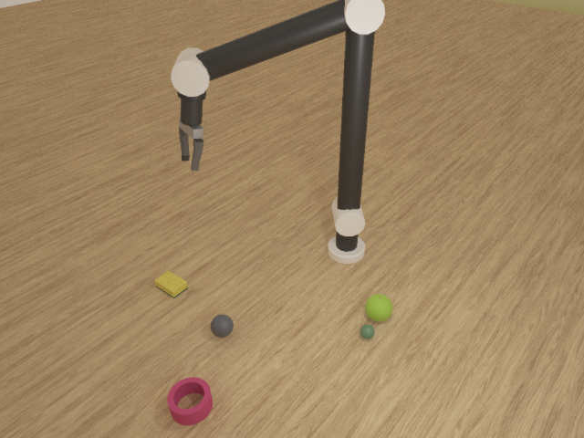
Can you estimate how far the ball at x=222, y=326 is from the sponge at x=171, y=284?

Best guess: 0.28 meters.

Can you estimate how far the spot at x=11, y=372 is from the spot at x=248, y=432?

Best guess: 0.69 meters.

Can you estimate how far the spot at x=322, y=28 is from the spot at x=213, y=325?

Best guess: 0.86 meters.

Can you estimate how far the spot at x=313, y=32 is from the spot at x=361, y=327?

Best guess: 0.82 meters.

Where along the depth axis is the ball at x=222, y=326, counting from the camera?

1.41 meters or so.

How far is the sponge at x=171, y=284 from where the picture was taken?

Close to 1.59 meters.

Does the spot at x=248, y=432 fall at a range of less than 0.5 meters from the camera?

No

